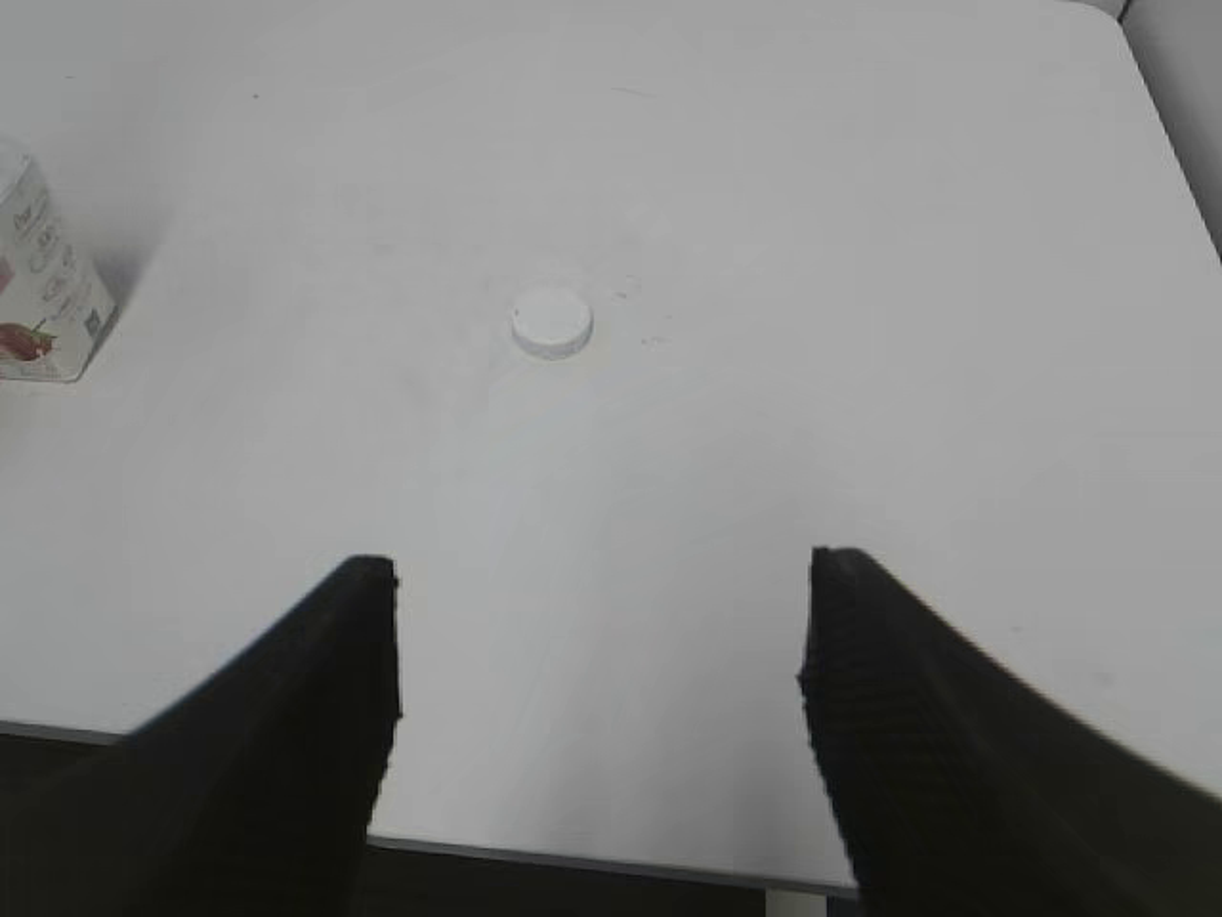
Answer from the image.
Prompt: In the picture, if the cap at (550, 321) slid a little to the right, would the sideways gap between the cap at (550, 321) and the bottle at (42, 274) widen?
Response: yes

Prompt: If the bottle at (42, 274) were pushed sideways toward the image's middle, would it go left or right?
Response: right

